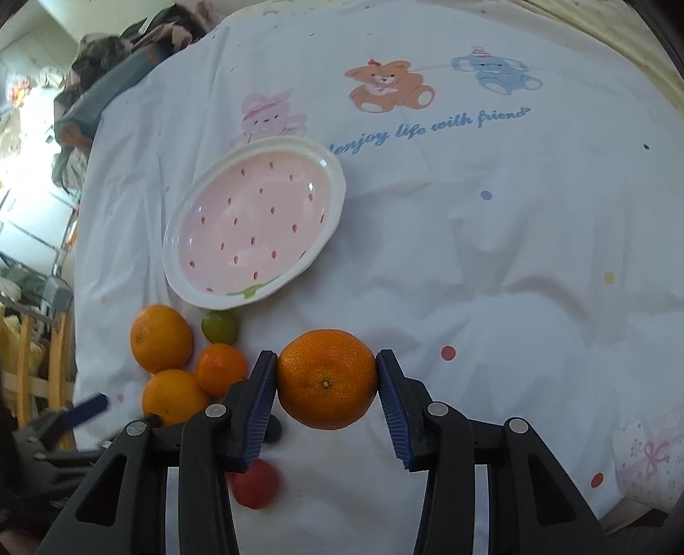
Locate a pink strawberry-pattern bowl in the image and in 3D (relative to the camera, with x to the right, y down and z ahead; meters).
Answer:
[256, 222], at (-0.086, -0.056, 0.269)

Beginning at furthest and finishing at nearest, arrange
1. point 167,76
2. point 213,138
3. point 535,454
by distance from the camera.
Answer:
point 167,76, point 213,138, point 535,454

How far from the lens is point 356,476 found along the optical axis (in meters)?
0.14

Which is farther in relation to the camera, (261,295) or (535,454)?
(261,295)

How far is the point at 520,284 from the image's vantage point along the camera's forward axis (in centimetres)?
17.6

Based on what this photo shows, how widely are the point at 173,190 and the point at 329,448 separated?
1.157 feet

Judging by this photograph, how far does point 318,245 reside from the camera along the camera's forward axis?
211 mm

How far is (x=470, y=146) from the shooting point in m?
0.23

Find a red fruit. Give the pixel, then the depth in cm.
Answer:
(254, 483), 14.3 cm

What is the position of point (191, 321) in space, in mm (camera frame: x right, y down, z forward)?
(-142, 41, 234)

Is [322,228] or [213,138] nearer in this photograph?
[322,228]

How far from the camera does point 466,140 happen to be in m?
0.23

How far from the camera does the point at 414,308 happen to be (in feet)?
0.62

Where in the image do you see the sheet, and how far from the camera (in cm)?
(473, 238), 19.7 cm

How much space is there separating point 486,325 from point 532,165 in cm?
16.3

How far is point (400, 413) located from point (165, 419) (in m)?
0.18

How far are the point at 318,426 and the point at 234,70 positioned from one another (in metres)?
0.58

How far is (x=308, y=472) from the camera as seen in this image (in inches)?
6.08

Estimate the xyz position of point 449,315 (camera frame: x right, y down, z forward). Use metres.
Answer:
(0.075, 0.026, 0.182)

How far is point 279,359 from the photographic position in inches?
4.20

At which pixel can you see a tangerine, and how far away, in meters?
[326, 377], 0.096 meters
